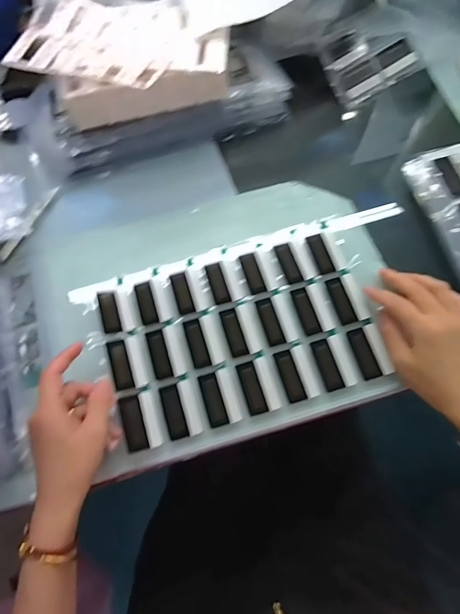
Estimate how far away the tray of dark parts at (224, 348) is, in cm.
43.0
